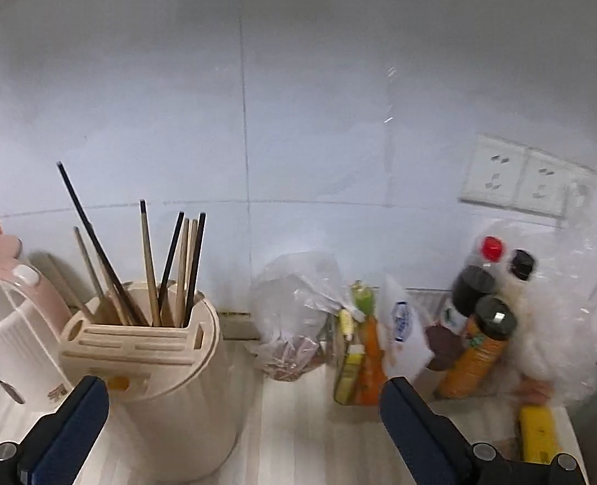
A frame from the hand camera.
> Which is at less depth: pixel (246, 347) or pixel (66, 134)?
pixel (66, 134)
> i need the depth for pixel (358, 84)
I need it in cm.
32.3
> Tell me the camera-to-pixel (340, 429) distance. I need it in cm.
39.6
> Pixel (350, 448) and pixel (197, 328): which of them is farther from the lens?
pixel (350, 448)
